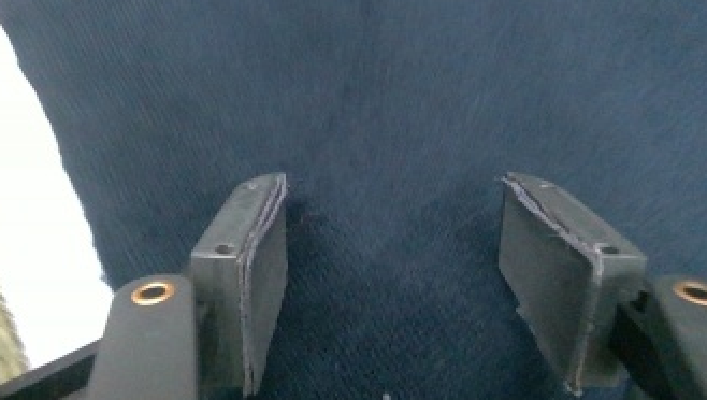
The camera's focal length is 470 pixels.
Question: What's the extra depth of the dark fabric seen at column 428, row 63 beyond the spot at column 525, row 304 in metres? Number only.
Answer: 0.042

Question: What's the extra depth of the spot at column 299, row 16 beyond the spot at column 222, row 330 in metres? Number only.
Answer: 0.062

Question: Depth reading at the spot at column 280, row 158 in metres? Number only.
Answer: 0.111

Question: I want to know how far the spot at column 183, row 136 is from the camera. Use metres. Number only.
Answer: 0.112

